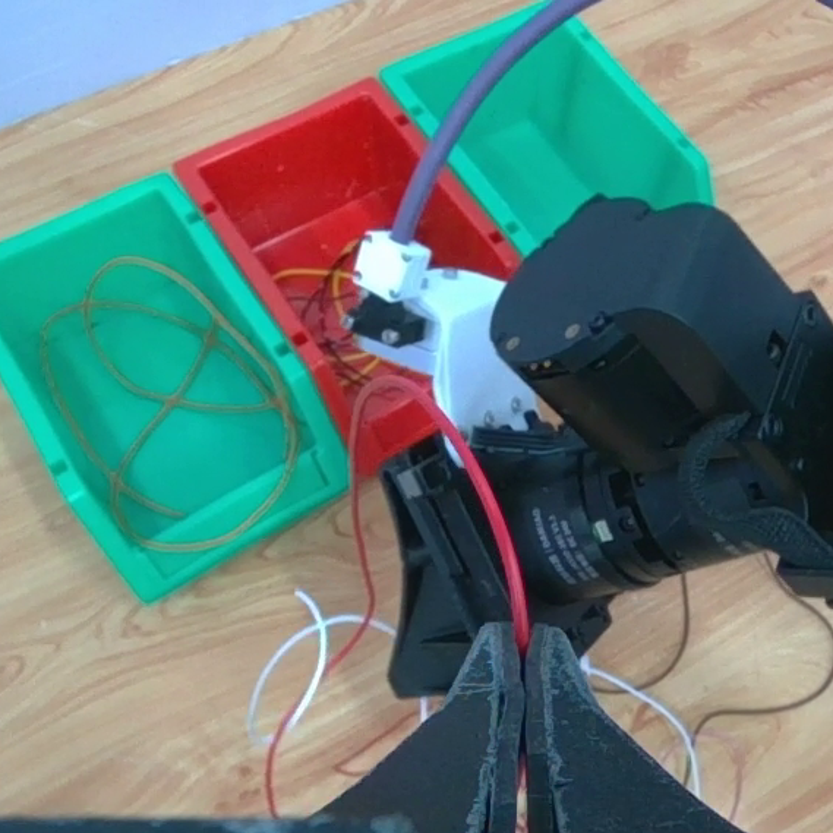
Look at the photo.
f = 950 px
(1) What distance is the green bin @ [60, 229] from the camera at?
Solution: Approximately 45.9 cm.
(2) Does the green bin @ [60, 229] surpass 20 cm in width? Yes or no?
Solution: no
(3) What's the z-distance of the red bin @ [280, 136] from the camera?
Solution: 49.3 cm from the camera.
(4) What is the maximum extent of the green bin @ [60, 229]?
Solution: Estimated 18.6 cm.
(5) Next, the distance between the green bin @ [60, 229] and the red bin @ [280, 136].
Solution: Best guess: 11.9 cm.
